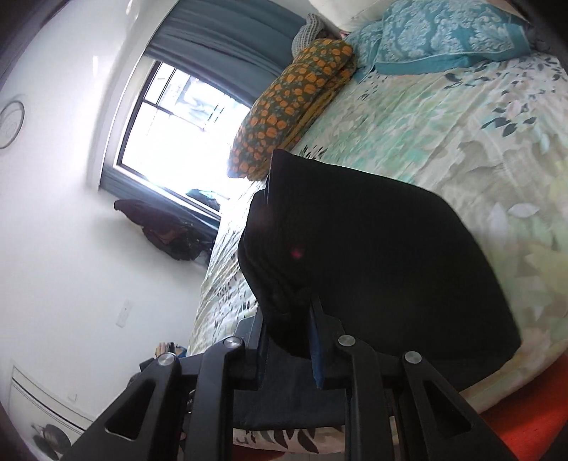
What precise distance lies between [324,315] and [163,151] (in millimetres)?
3508

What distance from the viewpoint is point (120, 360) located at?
142.5cm

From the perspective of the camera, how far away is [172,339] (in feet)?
6.494

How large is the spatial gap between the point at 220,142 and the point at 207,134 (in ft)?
0.771

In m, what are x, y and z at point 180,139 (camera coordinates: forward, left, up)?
(2.632, 1.553, 1.511)

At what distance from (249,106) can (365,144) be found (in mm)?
2096

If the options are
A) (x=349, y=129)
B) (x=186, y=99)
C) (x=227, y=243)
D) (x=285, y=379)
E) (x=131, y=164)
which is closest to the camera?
(x=285, y=379)

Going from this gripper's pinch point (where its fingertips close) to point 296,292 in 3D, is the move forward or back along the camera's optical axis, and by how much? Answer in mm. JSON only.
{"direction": "back", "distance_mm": 18}

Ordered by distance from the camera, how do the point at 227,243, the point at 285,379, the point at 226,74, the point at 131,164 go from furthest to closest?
the point at 131,164 > the point at 226,74 > the point at 227,243 > the point at 285,379

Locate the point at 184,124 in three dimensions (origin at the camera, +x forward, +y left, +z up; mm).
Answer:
(2471, 1429, 1666)

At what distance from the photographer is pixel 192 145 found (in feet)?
8.995

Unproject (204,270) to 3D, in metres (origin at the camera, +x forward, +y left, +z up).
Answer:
(2.951, 1.179, -0.370)

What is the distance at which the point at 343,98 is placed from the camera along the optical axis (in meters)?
0.769

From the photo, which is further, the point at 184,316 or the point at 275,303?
the point at 184,316

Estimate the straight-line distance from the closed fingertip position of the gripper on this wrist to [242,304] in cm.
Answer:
52.5

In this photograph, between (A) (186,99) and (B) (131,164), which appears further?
(B) (131,164)

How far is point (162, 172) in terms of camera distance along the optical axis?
9.597 ft

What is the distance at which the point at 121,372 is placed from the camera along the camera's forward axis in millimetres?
1350

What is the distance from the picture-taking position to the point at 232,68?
1.679 meters

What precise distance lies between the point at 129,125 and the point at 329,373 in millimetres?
3544

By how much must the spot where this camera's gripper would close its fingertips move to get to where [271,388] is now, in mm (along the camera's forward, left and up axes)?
(183, 28, -210)

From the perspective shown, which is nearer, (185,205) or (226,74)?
(226,74)

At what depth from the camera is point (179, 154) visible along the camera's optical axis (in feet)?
9.176

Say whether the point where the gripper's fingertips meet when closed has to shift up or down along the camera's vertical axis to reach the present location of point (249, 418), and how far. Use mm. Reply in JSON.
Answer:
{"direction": "down", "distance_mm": 288}

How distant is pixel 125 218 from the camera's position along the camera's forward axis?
2.416 metres

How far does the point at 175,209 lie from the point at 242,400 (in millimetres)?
2946

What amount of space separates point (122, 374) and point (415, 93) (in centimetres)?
266.2
